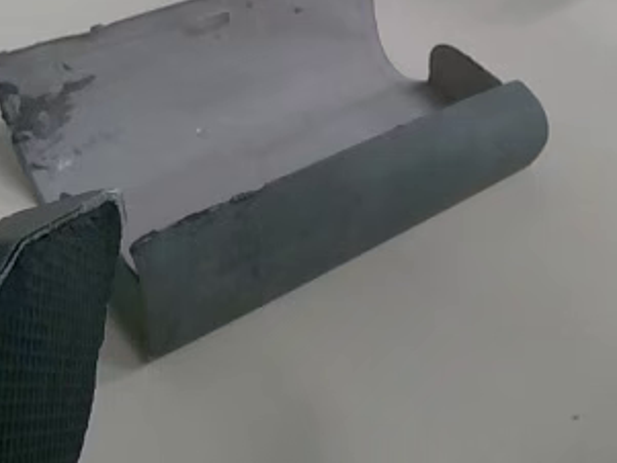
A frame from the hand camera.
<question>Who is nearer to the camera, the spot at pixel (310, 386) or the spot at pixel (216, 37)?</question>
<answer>the spot at pixel (310, 386)</answer>
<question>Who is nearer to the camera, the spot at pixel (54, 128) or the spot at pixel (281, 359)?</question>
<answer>the spot at pixel (281, 359)</answer>
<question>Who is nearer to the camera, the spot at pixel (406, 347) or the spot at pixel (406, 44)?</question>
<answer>the spot at pixel (406, 347)</answer>
